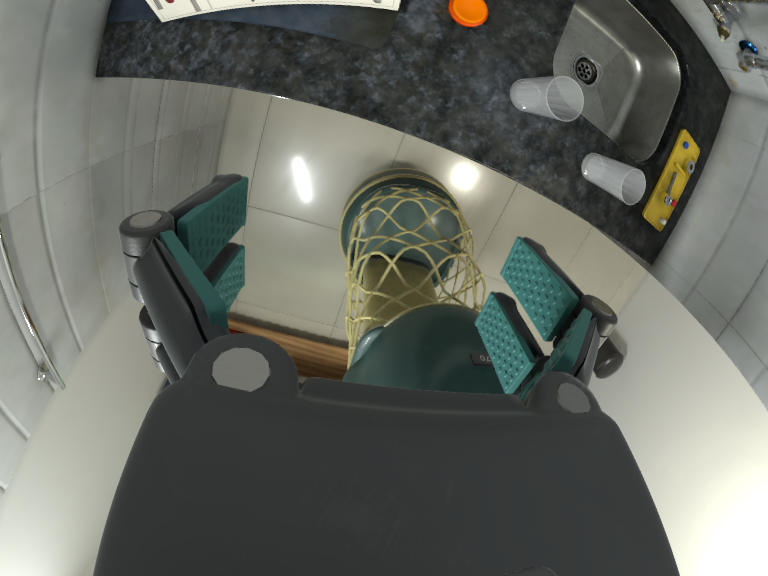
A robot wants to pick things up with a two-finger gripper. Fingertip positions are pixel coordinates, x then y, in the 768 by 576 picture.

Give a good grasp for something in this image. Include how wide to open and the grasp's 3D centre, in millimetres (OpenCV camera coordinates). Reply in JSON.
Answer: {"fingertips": [[537, 69], [541, 124]], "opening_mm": 86, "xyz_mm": [228, -279, 354]}

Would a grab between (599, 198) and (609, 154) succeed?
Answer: No

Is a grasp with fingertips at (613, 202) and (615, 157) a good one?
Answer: Yes

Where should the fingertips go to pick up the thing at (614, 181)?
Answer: [[607, 200], [619, 157]]

